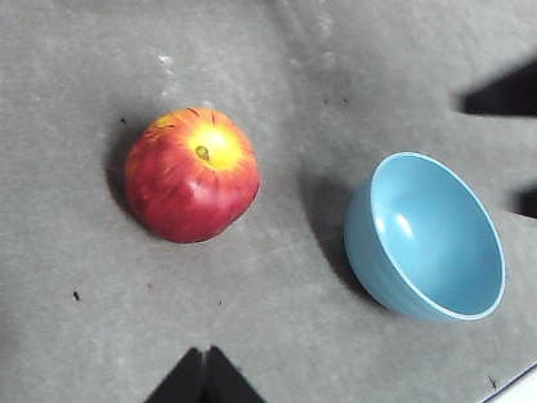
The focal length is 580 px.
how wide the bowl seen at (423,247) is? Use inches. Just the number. 4.5
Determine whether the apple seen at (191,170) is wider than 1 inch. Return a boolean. true
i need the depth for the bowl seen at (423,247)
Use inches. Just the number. 18.0
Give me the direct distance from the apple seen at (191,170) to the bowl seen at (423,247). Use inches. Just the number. 9.3
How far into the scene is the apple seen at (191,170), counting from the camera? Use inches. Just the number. 12.2
